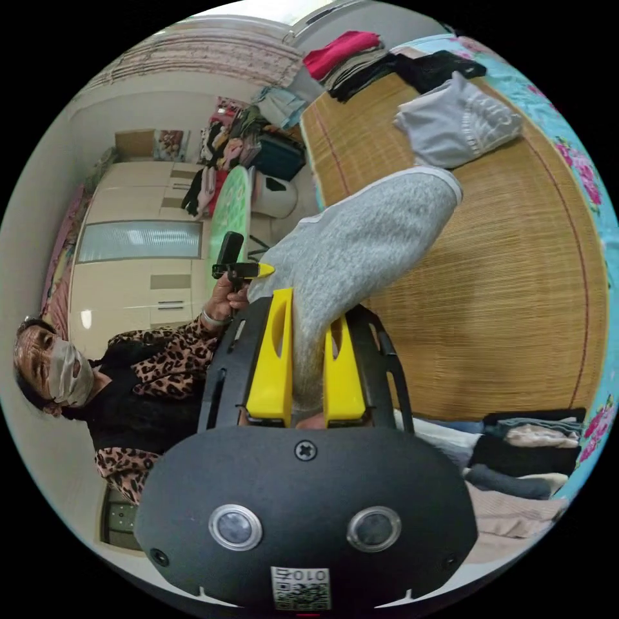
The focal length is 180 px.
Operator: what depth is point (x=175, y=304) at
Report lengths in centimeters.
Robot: 153.8 cm.
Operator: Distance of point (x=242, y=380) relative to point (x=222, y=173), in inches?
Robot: 88.8 in.
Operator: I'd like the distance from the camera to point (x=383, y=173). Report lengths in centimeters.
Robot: 37.0 cm.
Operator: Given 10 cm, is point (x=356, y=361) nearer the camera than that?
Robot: Yes.
